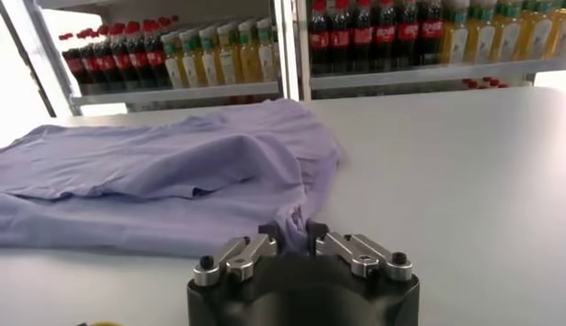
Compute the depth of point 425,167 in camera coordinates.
About 12 inches from the camera.

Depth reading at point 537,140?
The camera is 13 inches from point 537,140.

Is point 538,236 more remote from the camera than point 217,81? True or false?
false

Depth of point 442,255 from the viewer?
Its depth is about 8 inches.

